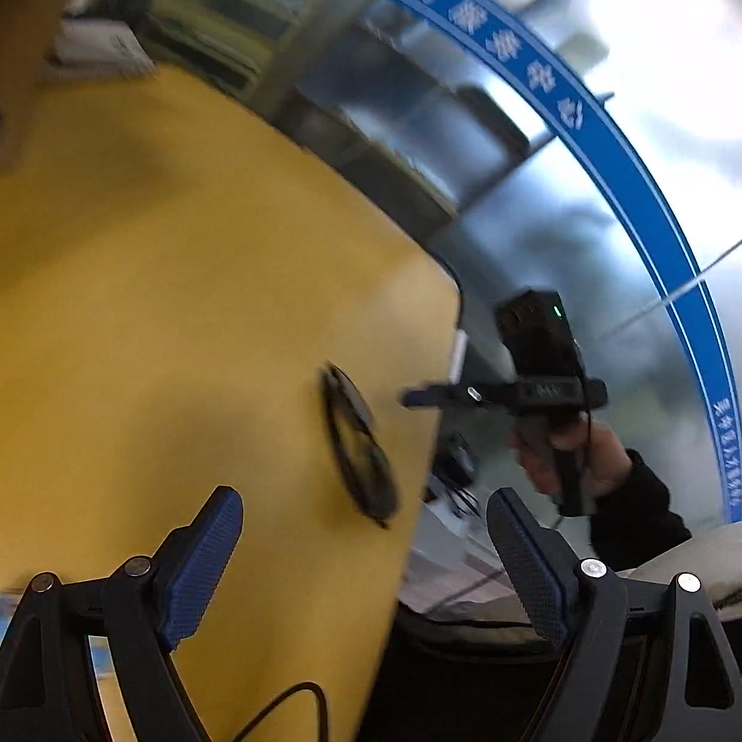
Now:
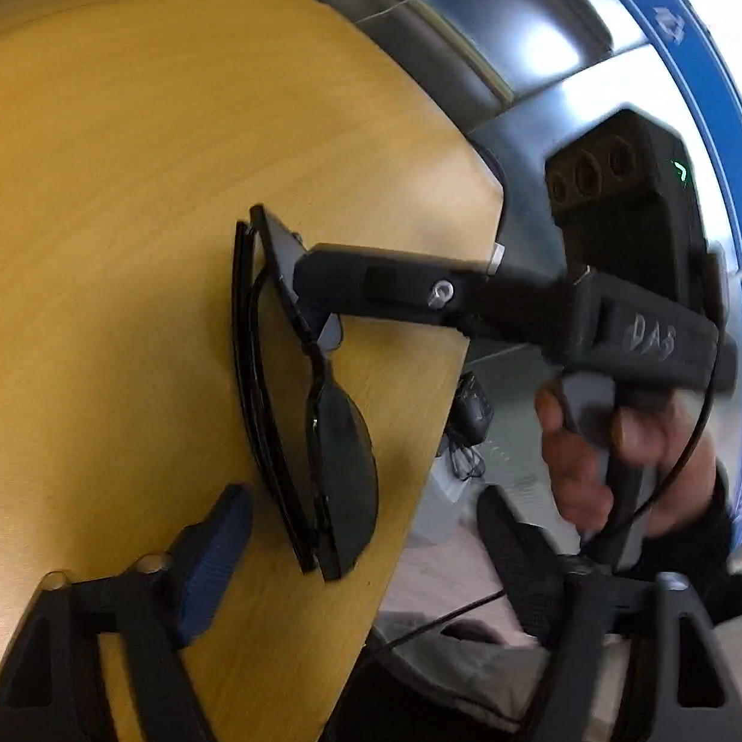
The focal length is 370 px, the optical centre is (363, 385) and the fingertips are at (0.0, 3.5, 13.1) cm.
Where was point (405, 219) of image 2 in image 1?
[390, 324]
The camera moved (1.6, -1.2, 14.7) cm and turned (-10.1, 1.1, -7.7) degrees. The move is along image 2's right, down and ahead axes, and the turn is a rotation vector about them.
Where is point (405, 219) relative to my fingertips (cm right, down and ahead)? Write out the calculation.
In image 1: (390, 324)
Lens distortion: too large to triangulate
Depth ≈ 29.2 cm
Right of the camera ≈ 3.6 cm
Down from the camera ≈ -14.2 cm
From the fingertips = (right, down, depth) − fingertips = (3.6, -14.2, 29.2) − (0.0, 3.5, 13.1) = (3.6, -17.7, 16.1) cm
Between the fingers? no
